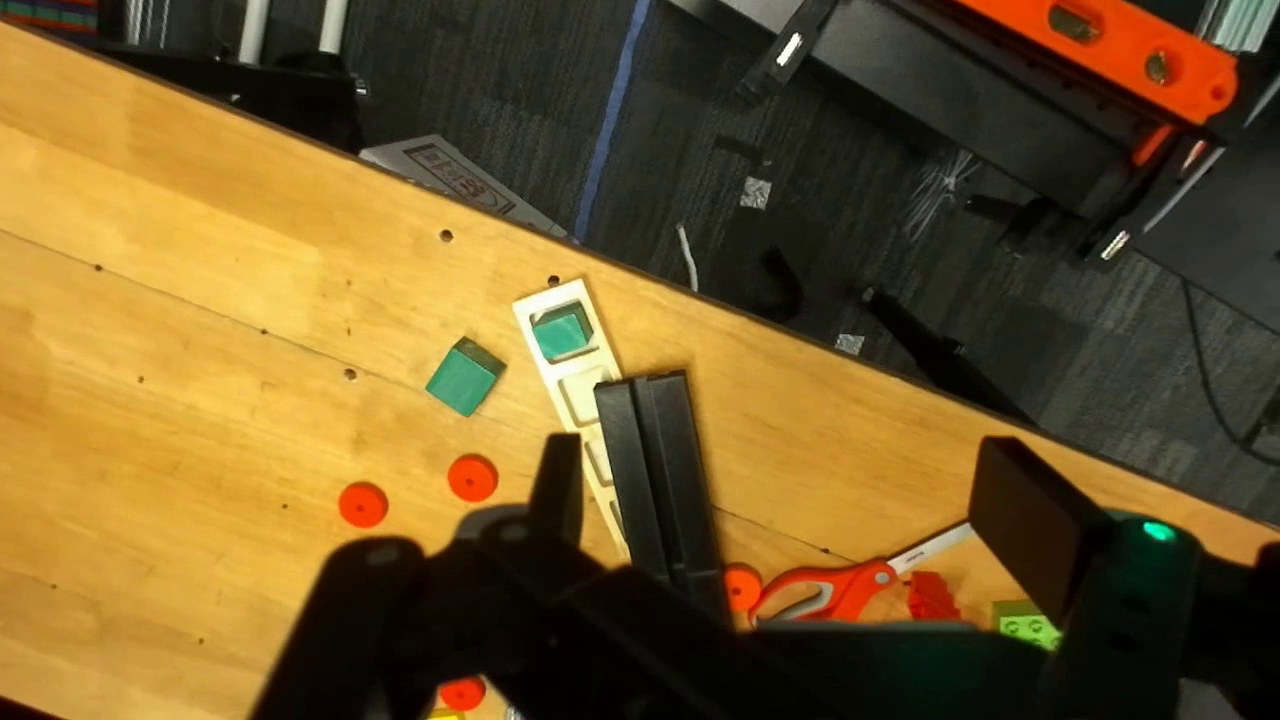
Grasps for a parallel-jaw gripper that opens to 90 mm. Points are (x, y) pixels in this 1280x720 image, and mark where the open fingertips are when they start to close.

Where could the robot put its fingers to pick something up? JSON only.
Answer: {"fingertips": [[436, 349], [504, 397]]}

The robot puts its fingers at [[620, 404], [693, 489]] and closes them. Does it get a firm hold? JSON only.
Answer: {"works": false, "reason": "too_narrow"}

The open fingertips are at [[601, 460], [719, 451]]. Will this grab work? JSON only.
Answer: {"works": true}

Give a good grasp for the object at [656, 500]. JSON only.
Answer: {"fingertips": [[600, 458], [713, 422]]}

